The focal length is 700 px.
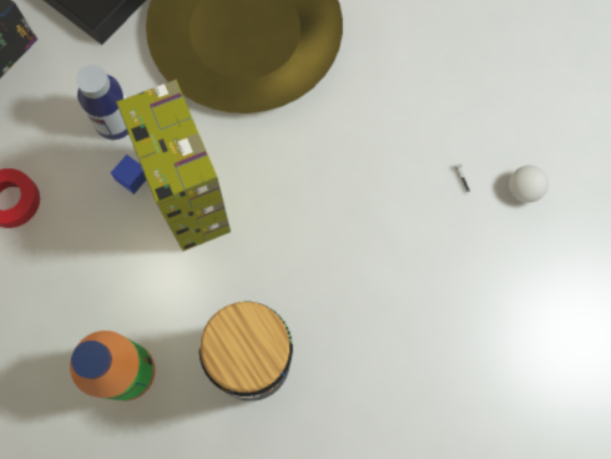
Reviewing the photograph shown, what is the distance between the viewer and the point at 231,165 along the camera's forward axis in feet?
2.513

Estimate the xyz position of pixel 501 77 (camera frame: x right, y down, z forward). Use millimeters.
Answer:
(225, -174, 806)

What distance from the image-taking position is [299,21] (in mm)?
812

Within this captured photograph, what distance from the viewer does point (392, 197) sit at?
0.763 meters

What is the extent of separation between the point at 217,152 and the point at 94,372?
29.7cm

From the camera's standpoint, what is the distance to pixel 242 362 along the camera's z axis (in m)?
0.562

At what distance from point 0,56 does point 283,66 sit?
313 mm

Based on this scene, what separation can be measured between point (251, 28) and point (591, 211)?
43.1 centimetres

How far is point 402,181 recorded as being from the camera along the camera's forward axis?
76.9 cm

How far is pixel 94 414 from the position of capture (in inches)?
27.25

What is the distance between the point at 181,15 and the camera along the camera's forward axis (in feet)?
2.637

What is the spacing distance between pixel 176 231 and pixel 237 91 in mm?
198

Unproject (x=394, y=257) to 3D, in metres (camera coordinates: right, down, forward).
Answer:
(0.094, 0.030, 0.746)

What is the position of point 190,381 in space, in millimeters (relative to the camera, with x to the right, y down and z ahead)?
(-115, 151, 704)

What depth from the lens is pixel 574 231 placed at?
761mm

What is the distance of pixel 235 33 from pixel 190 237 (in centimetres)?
25.9

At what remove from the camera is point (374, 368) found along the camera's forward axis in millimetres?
715
